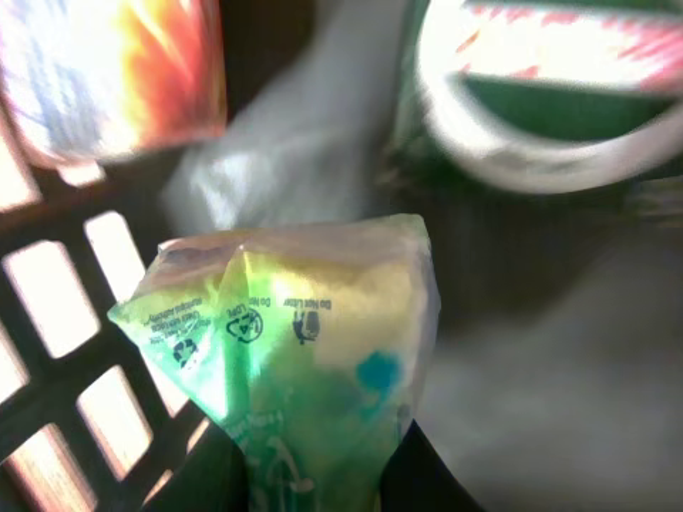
### Camera distance of the green-yellow packet at (x=299, y=342) (cm)?
6.6 centimeters.

### What is the distance between the green-yellow packet at (x=299, y=342) and the basket wall at (x=2, y=428), measured point to point (cm)?
6.6 centimeters.

### Ranking pixel (x=360, y=297) and pixel (x=177, y=113) by distance from the camera, which comes out farther?
Pixel (x=177, y=113).

### More than 4 centimeters between the camera and the basket wall at (x=2, y=428)?
Yep.

### What's the distance from my viewpoint to pixel (x=656, y=39) (cm)?
8.6 centimeters.

### Camera-wise, pixel (x=296, y=383) or pixel (x=215, y=54), which is closer?
Pixel (x=296, y=383).

